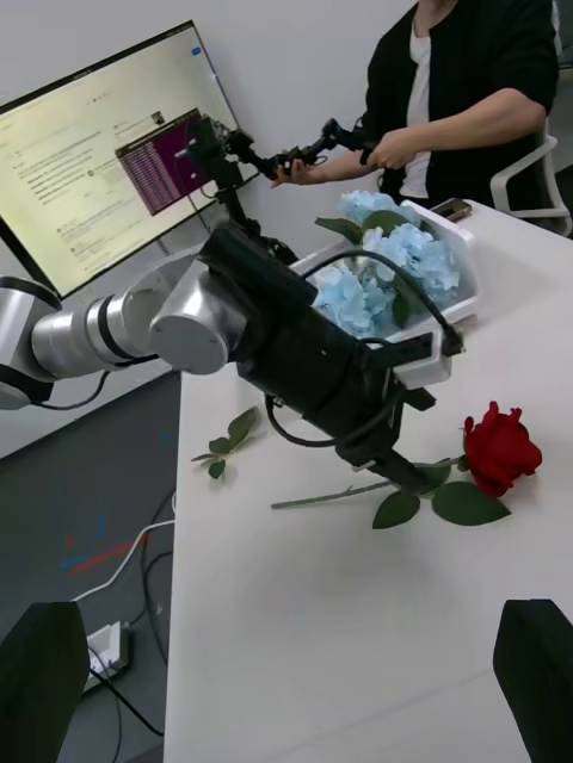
what's the real distance the monitor near x=88, y=173 to the dark leaf near x=466, y=504
Round it. Answer: Around 1.87 m.
Looking at this picture, how long is the dark leaf near x=466, y=504? Round it. Answer: It comes to about 0.06 m.
Which one is farther, camera-wise: the dark leaf near x=466, y=504 or the monitor near x=88, y=173? Answer: The more distant is the monitor.
